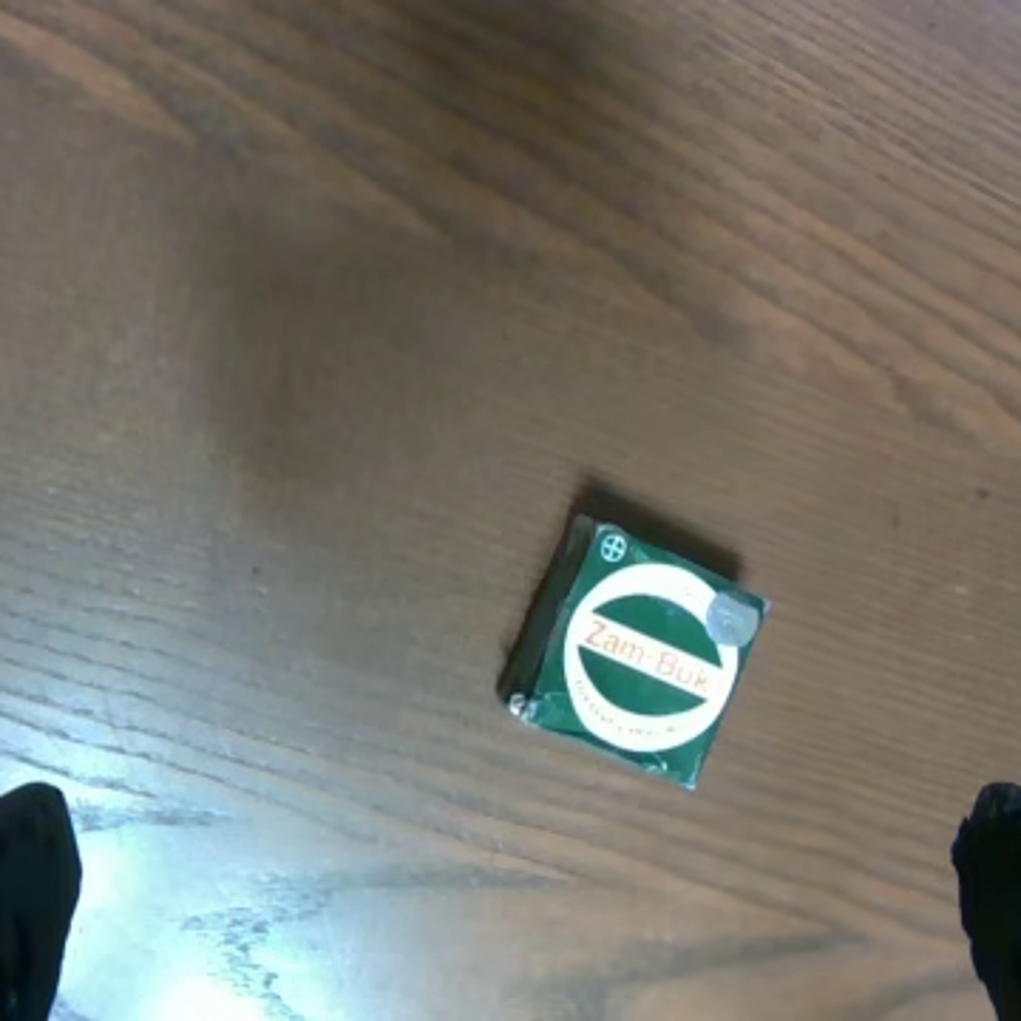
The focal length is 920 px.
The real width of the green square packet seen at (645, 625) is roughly 2.6 inches.
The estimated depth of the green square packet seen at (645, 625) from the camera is 10.6 inches.
